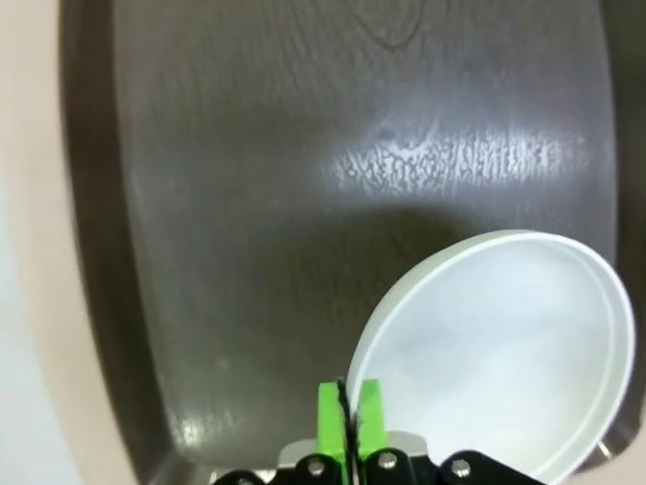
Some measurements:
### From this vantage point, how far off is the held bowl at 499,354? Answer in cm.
About 16.5 cm

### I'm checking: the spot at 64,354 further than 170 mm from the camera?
Yes

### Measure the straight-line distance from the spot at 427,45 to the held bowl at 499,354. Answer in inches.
About 5.5 in

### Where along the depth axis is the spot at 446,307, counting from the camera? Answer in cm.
About 16.0 cm

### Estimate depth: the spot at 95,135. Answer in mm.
About 200 mm

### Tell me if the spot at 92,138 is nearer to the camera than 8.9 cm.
No

